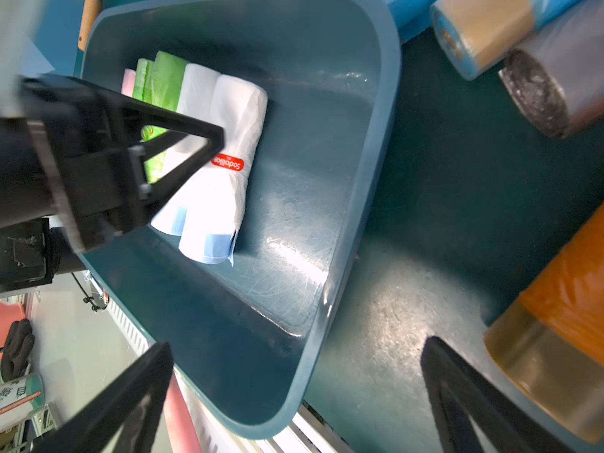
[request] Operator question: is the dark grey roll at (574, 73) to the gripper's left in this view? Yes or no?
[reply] no
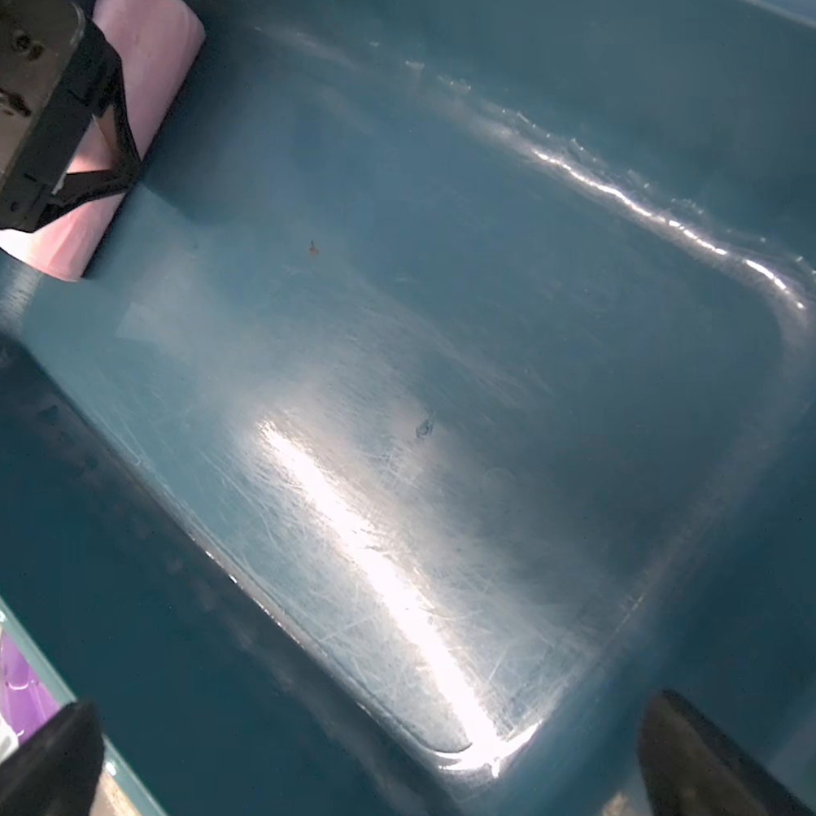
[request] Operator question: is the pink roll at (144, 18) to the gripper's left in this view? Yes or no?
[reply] yes
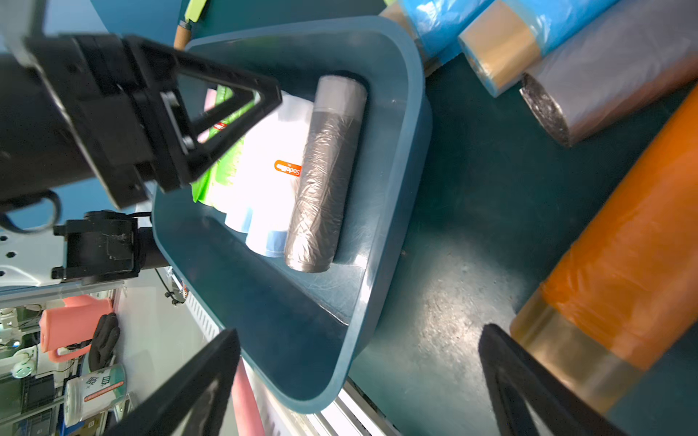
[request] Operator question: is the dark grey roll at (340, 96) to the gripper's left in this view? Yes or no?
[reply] yes
